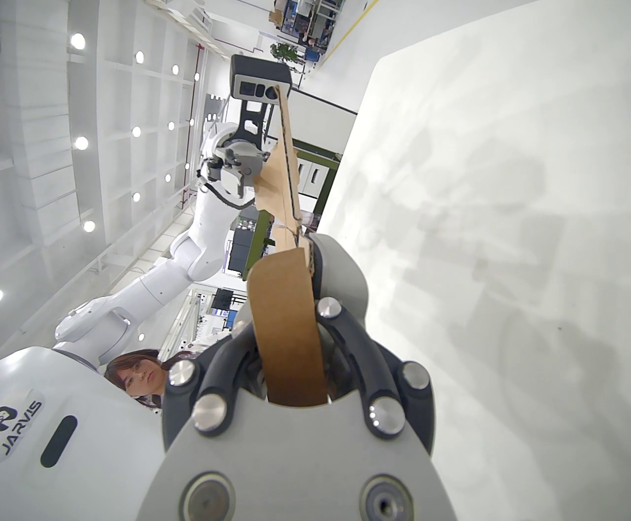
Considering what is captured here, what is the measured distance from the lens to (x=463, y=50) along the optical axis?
0.809 feet

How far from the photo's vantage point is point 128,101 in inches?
168.82

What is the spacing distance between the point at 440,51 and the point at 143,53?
6.32 m

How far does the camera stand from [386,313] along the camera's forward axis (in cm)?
30.3

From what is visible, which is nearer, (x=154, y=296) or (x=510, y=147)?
(x=510, y=147)

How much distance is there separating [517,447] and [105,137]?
5.85m

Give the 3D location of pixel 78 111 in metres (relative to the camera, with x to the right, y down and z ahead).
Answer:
(-3.972, -2.245, 3.675)

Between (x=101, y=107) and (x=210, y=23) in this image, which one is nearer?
(x=101, y=107)

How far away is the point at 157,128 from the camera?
16.990 feet

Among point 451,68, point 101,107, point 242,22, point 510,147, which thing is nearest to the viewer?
point 510,147

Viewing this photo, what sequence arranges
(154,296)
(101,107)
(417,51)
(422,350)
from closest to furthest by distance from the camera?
(422,350), (417,51), (154,296), (101,107)

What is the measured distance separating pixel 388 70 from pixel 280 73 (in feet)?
0.96

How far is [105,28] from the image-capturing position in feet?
11.36

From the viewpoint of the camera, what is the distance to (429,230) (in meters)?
0.26

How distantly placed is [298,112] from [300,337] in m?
1.56

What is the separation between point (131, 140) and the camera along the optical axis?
4.61 meters

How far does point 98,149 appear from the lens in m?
3.95

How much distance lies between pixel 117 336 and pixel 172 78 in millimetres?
6720

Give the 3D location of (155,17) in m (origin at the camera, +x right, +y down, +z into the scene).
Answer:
(-3.098, -4.481, 4.263)

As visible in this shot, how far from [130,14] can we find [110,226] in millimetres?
3939

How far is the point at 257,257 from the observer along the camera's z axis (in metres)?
1.13

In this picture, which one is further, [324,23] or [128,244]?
[128,244]

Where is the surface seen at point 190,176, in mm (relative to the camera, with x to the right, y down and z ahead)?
(-3401, -1903, 6495)
